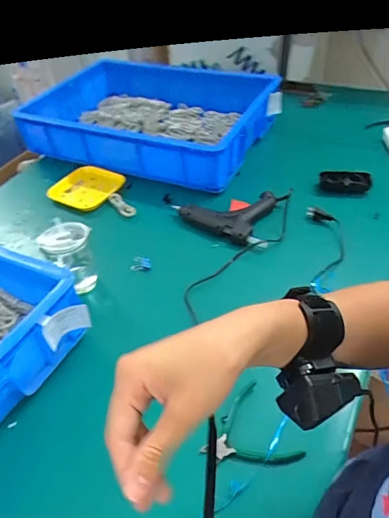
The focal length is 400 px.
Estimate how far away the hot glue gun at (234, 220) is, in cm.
78.4
